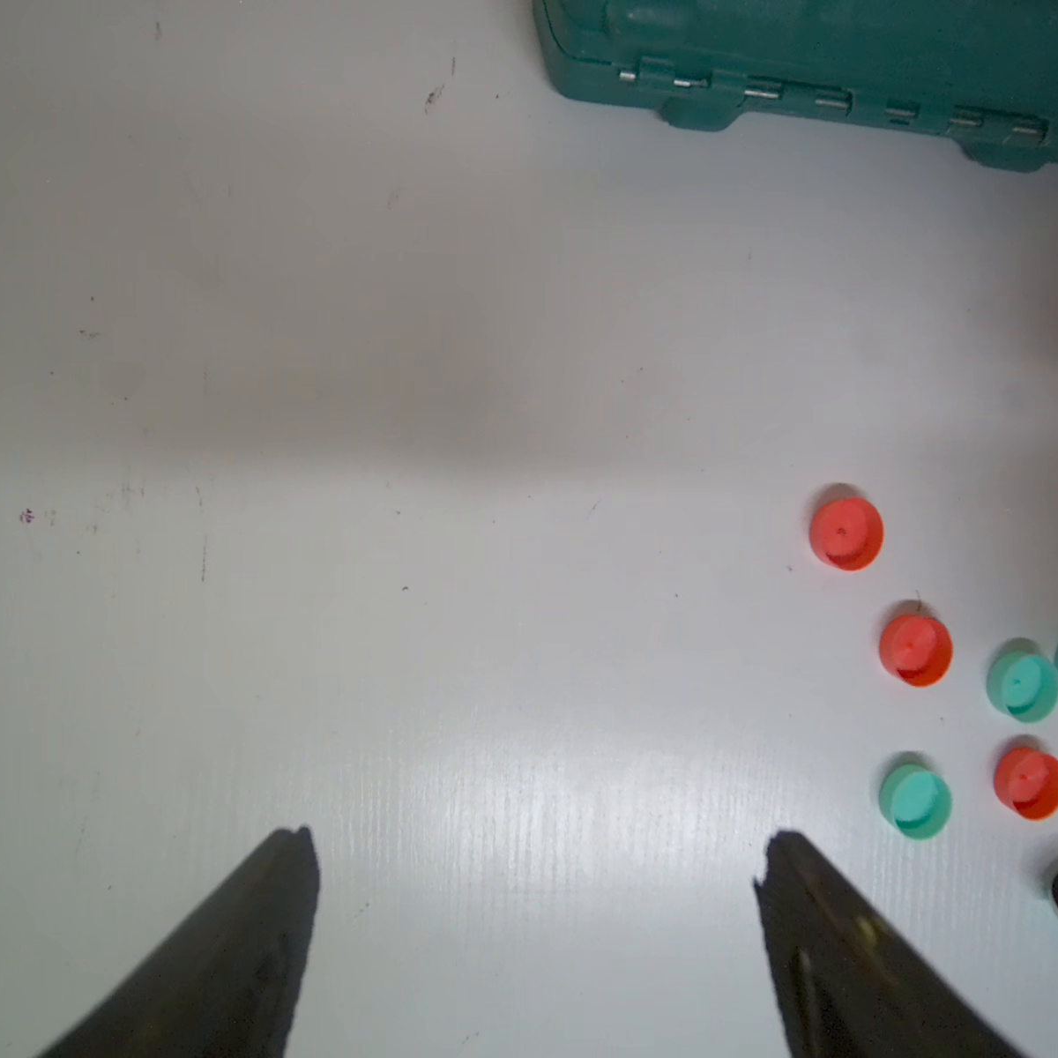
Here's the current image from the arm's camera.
Q: Jaw opening for the red cap at column 844, row 523? Report lengths in mm.
A: Looks like 28 mm.
Q: How far is the red cap at column 844, row 523 from me, looking through this camera? Report lengths in mm.
A: Around 231 mm.
